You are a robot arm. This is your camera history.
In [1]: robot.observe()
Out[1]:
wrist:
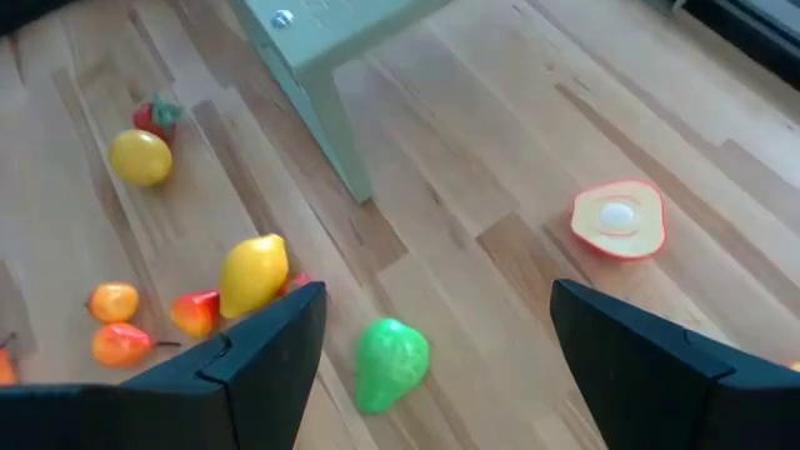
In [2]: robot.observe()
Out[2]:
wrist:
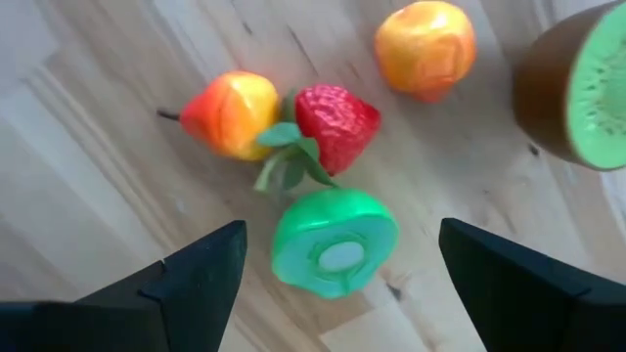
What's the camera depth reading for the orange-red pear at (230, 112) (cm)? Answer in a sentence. Looking through the camera, the orange-red pear at (230, 112) is about 9.8cm away.
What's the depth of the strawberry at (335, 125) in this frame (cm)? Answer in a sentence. From where the picture was taken, the strawberry at (335, 125) is about 10.0cm away.
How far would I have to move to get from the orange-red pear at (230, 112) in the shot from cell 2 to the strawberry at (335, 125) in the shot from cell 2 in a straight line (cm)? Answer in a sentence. The direct distance between the orange-red pear at (230, 112) in the shot from cell 2 and the strawberry at (335, 125) in the shot from cell 2 works out to 3.3cm.
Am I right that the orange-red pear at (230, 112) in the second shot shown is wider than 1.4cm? Yes
